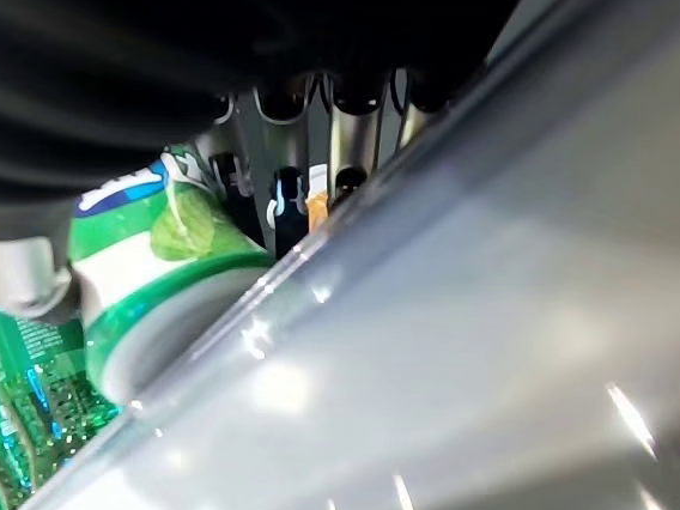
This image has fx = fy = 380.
[request] Depth reading at pixel x=229, y=184 (millimetres)? Leave out the unit.
[reply] 116
[request] Give me the range from the camera to pixel x=305, y=401. Give it in millimetres. Leave out the unit.
[reply] 117
[request] Where along the depth axis is pixel x=344, y=492, counting from the camera (millimetres)? Leave out the unit.
[reply] 119
[request] is pixel x=241, y=176 nearer to camera compared to pixel x=153, y=284
Answer yes or no.
[reply] No
